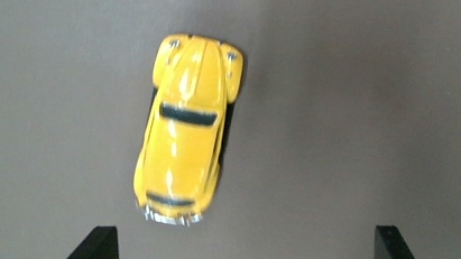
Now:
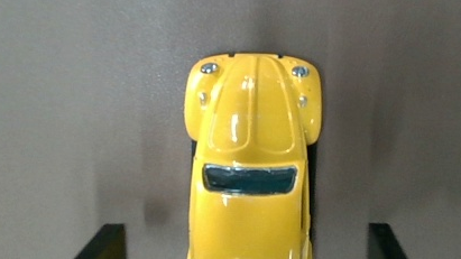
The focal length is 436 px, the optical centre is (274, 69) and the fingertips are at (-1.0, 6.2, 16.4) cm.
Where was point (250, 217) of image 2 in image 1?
[184, 138]
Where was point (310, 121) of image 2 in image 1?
[231, 88]
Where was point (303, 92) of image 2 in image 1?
[230, 69]
